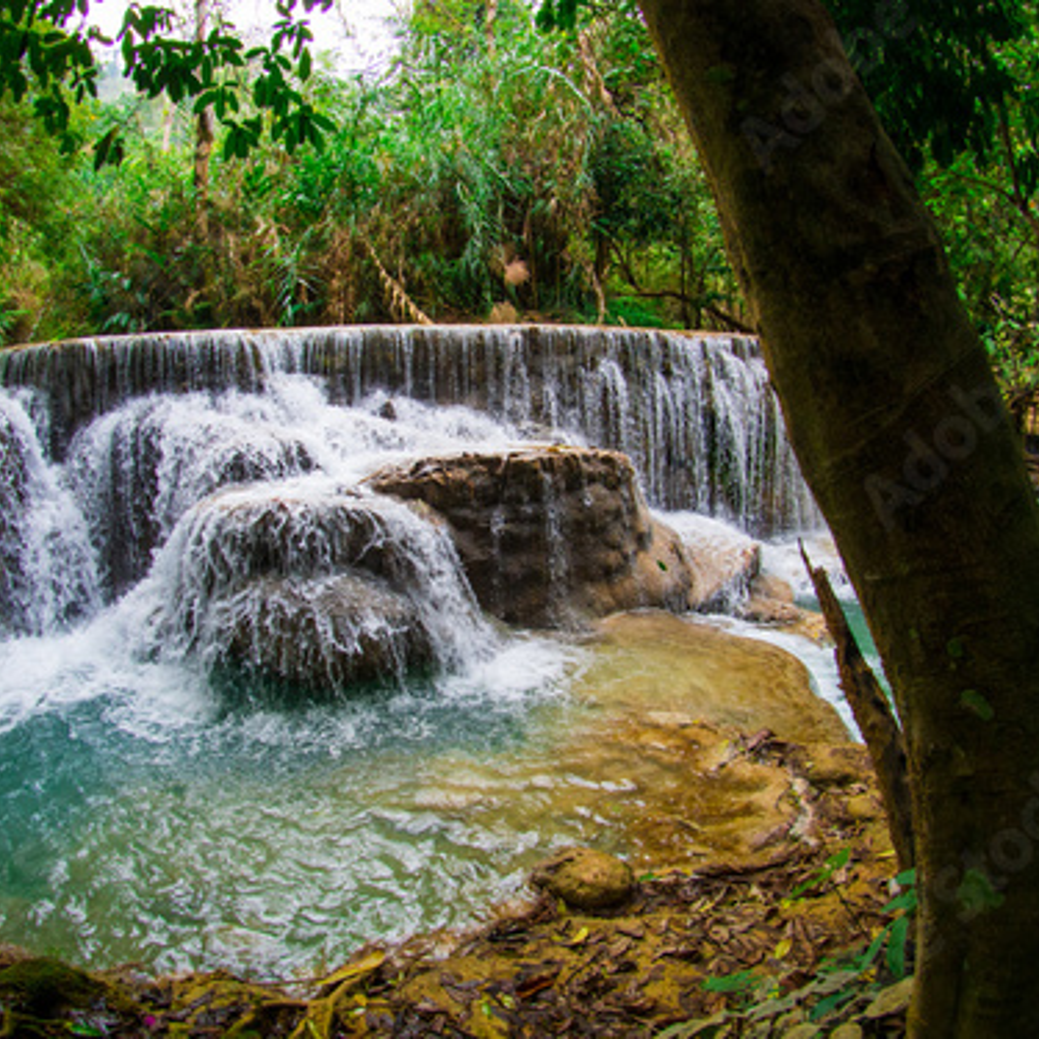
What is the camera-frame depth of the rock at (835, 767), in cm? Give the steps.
Edges: (805, 767), (871, 762)
Actual size across the line of sight ≈ 30.4 cm
Size in pixels = √((871 − 805)² + (767 − 762)²) = 66 px
Focal length ≈ 870 px
Distance from the camera = focal length × actual size / size in pixels = 870 × 30.4 / 66 = 400.7 cm
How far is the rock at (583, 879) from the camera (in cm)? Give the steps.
Edges: (534, 868), (632, 894)
Actual size across the line of sight ≈ 36.0 cm
Size in pixels = √((632 − 534)² + (894 − 868)²) = 101 px
Distance from the camera = focal length × actual size / size in pixels = 870 × 36.0 / 101 = 310.1 cm
